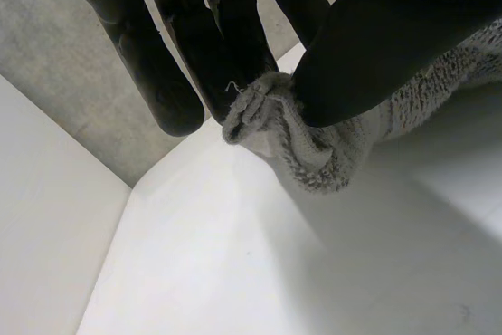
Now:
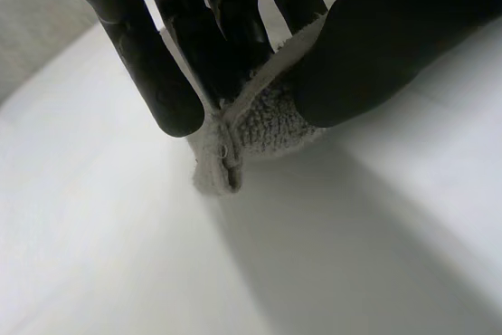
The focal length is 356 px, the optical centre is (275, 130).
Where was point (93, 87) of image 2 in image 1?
[215, 175]
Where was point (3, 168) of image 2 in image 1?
[124, 256]
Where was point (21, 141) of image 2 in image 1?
[144, 227]
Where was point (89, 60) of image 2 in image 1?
[215, 142]
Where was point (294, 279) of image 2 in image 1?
out of view
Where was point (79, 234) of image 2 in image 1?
out of view
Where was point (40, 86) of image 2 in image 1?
[170, 166]
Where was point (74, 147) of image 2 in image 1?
[186, 249]
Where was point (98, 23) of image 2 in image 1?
hidden
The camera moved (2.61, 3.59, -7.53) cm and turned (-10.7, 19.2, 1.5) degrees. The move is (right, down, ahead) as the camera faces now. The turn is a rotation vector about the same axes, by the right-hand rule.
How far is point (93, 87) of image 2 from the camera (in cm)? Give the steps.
Same point in image 1: (215, 175)
Lens distortion: small
Corrected for the turn = (215, 175) rotated by (10.7, -19.2, -1.5) degrees = (81, 112)
Shift in y = 112 - 87 = 25 px
Pixels from centre = 112 - 130 = -18 px
Depth = (focal length * move down - pixels from centre * move ahead) / shift = (356 * 3.59 - (-18) * (-7.53)) / 25 = (1278.04 - 135.54) / 25 = 1142.5 / 25 = 45.7 cm
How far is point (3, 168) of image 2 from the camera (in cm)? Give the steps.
Same point in image 1: (124, 256)
Lens distortion: small
Corrected for the turn = (124, 256) rotated by (10.7, -19.2, -1.5) degrees = (-29, 211)
Shift in y = 211 - 168 = 43 px
Pixels from centre = 211 - 130 = 81 px
Depth = (focal length * move down - pixels from centre * move ahead) / shift = (356 * 3.59 - 81 * (-7.53)) / 43 = (1278.04 - (-609.93)) / 43 = 1887.97 / 43 = 43.9 cm
